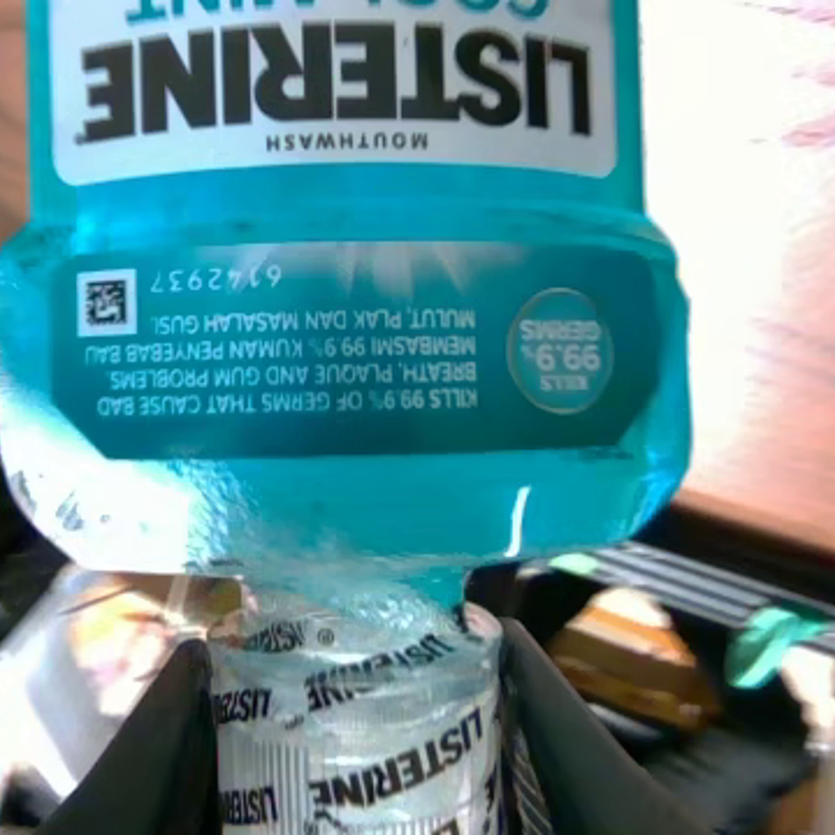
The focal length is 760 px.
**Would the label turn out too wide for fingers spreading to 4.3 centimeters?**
nope

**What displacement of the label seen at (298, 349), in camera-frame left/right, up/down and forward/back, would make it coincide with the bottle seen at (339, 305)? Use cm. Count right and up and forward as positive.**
(+0.4, +0.4, +0.0)

